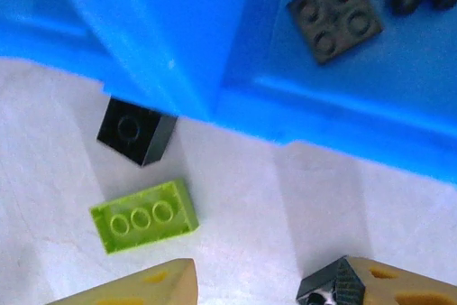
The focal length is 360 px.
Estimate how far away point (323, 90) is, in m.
0.18
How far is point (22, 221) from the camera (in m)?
0.25
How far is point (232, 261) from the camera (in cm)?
21.1
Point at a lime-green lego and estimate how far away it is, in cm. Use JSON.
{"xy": [150, 215], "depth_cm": 20.9}
